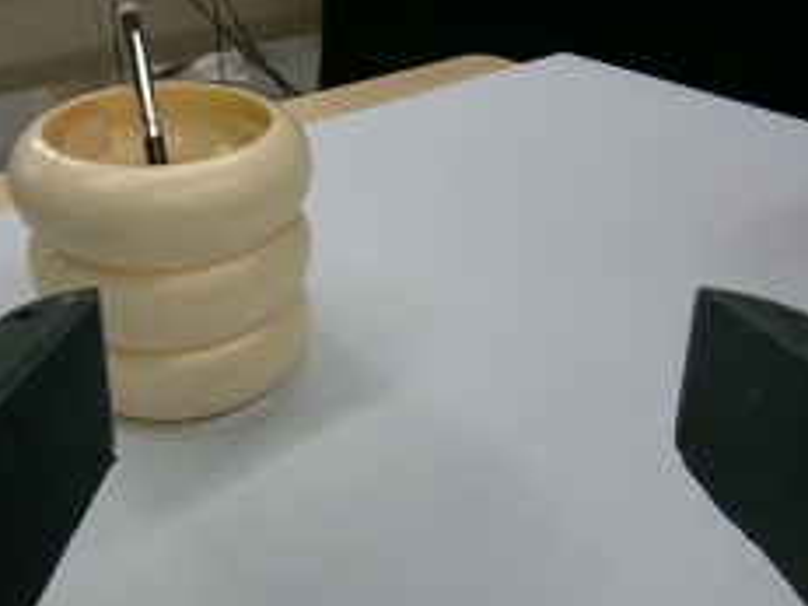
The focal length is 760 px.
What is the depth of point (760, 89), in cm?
99.8
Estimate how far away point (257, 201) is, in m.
0.238
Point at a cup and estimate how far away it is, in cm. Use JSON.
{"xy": [180, 232], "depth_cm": 22.7}
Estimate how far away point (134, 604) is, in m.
0.210
